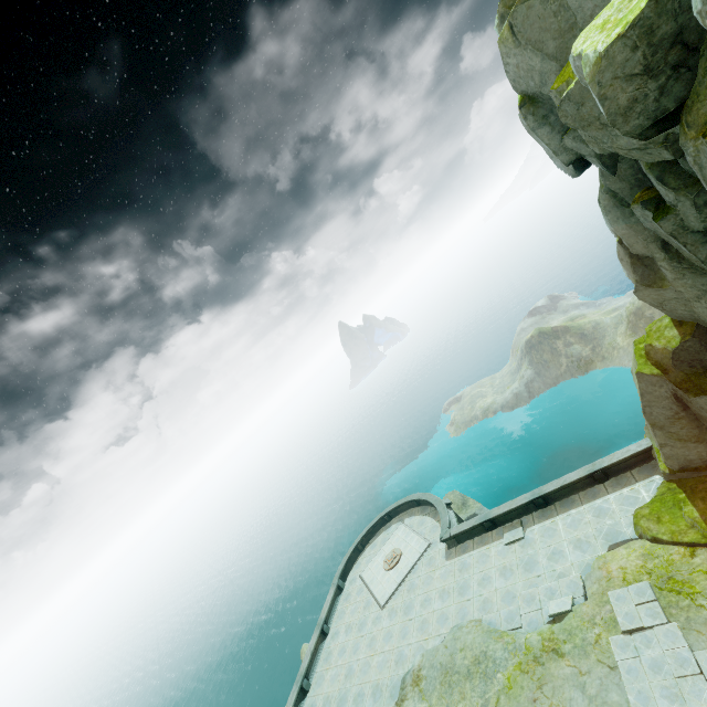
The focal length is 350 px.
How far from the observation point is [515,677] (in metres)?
14.9

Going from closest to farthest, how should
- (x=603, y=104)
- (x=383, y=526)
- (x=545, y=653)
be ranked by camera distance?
(x=603, y=104), (x=545, y=653), (x=383, y=526)

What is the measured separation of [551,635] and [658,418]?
10666 mm

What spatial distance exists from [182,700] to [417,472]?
73.2m

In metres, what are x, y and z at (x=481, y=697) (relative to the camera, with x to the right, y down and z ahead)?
(5.52, 14.90, 15.30)

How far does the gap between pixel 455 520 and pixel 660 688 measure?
15.7m

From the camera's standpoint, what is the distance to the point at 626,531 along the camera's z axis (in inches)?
664

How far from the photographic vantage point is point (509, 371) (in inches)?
2564

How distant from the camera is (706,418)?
14.7m

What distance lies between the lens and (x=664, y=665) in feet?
38.7

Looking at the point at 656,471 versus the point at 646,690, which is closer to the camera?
the point at 646,690

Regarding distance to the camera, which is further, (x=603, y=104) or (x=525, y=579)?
(x=525, y=579)

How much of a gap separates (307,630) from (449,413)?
155 ft

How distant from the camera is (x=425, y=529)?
94.1 ft

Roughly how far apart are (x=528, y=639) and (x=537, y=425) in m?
40.3

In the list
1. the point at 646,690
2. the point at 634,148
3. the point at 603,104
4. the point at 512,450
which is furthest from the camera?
the point at 512,450

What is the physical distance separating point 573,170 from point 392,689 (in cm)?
2668

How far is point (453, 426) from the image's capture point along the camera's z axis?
6500 cm

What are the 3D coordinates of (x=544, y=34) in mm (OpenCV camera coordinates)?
(5614, -9389, 10414)

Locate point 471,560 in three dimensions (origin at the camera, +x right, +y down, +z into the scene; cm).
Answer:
(752, 1324, 2259)

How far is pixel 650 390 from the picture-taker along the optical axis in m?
15.7

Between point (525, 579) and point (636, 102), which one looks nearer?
point (636, 102)

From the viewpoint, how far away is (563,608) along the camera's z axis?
15.7 meters
